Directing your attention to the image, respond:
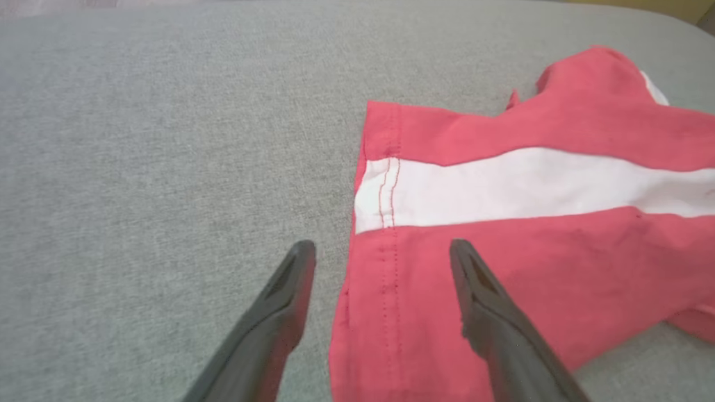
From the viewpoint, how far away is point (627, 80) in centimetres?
17.8

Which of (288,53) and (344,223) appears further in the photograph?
(288,53)

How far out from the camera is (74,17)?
0.781 ft

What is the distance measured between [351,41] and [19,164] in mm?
198

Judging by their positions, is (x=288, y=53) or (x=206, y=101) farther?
(x=288, y=53)

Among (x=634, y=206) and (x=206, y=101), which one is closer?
(x=634, y=206)

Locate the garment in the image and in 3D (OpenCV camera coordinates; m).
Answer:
(562, 236), at (0.076, 0.013, 0.120)

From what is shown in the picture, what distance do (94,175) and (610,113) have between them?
9.60 inches

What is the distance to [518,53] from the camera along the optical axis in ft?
0.856

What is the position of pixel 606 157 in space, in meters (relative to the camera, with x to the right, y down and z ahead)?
(0.112, -0.020, 0.144)

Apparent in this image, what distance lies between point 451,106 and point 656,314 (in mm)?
147

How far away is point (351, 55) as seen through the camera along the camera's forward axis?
0.233 m

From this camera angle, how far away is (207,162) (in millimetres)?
165

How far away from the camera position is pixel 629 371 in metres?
0.128

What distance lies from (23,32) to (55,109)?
102mm

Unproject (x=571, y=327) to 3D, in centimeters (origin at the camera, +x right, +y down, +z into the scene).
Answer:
(7.9, 4.7, 11.6)

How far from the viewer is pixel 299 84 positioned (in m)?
0.207

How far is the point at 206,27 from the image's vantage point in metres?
0.247
